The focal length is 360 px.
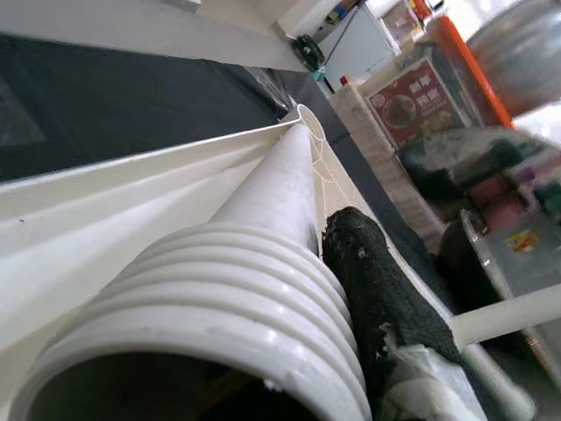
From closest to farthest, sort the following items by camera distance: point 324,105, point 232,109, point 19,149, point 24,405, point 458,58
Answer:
point 24,405 → point 19,149 → point 232,109 → point 324,105 → point 458,58

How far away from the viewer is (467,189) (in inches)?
38.21

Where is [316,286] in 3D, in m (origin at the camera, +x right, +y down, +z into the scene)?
(0.006, 0.015, 0.064)

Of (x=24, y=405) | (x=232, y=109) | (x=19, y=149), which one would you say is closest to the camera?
(x=24, y=405)

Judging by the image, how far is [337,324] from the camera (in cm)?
6.2

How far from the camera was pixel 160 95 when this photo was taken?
11.69 inches

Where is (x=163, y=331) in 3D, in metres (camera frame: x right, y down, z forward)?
(-0.016, 0.018, 0.048)

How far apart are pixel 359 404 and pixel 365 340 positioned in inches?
0.43

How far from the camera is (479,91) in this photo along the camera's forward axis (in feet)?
2.930

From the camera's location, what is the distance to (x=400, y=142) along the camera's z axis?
972mm

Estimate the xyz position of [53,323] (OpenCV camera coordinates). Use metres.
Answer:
(-0.097, 0.051, 0.150)

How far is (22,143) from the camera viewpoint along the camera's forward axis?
0.186 m

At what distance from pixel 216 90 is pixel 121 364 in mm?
344

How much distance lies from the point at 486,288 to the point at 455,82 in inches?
21.15

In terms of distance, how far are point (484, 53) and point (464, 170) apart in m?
0.306

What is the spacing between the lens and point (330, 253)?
0.082 meters

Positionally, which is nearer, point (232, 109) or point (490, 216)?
point (232, 109)

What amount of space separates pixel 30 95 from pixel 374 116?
0.899 meters

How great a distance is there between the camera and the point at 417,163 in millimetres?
943

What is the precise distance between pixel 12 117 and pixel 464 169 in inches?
38.60

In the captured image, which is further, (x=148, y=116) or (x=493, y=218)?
(x=493, y=218)

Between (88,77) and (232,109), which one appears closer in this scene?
(88,77)

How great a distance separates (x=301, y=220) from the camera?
9.5cm
